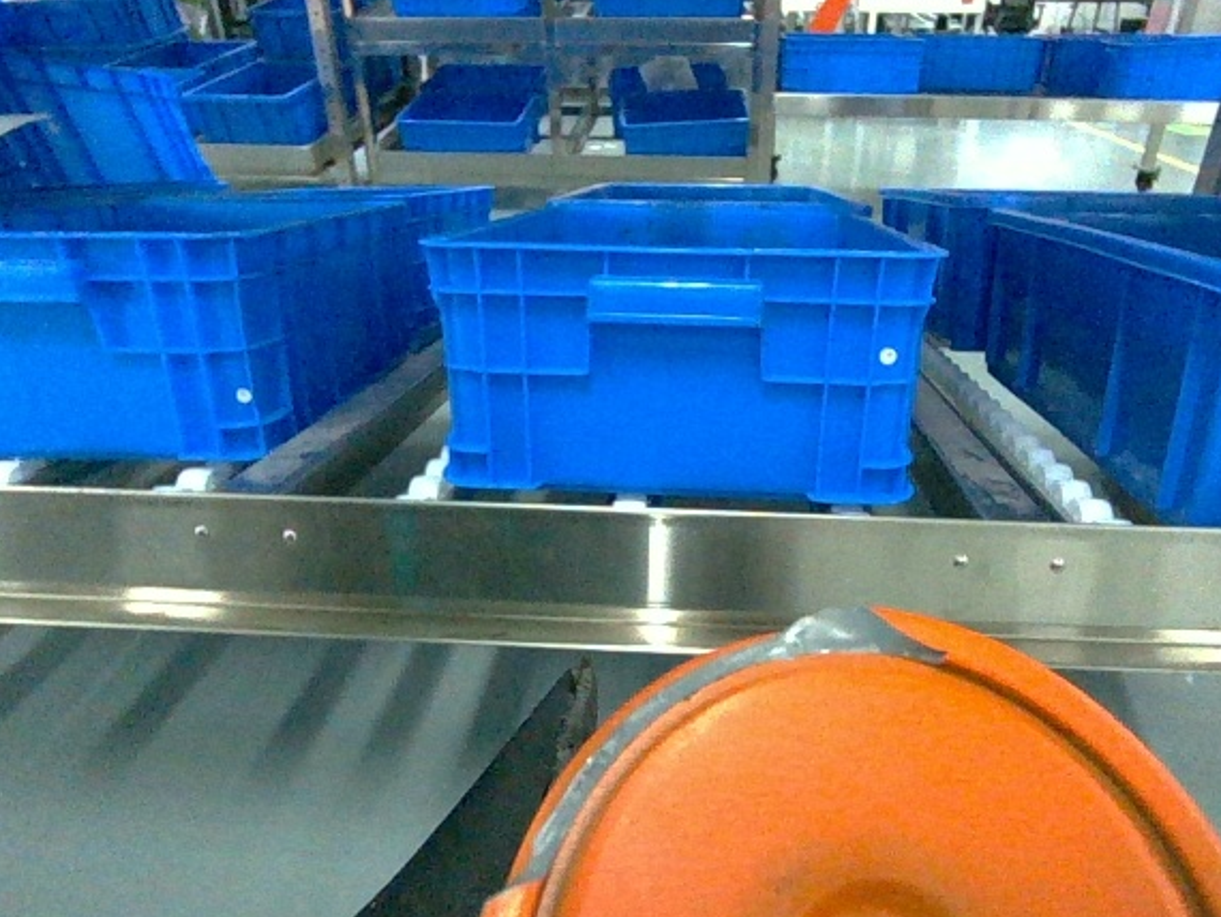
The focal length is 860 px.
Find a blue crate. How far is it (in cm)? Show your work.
Pixel: (641, 346)
Edge pixels: (446, 337), (917, 358)
Size in pixels = sqrt((917 - 446)^2 + (358 - 337)^2) = 471 px
Actual size ≈ 29.5 cm
Depth = focal length * actual size / size in pixels = 860 * 29.5 / 471 = 53.9 cm
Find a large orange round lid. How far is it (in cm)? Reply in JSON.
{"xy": [855, 802], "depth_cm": 7.5}
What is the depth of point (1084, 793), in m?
0.077
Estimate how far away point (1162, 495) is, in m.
0.552
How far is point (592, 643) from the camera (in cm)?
55.5
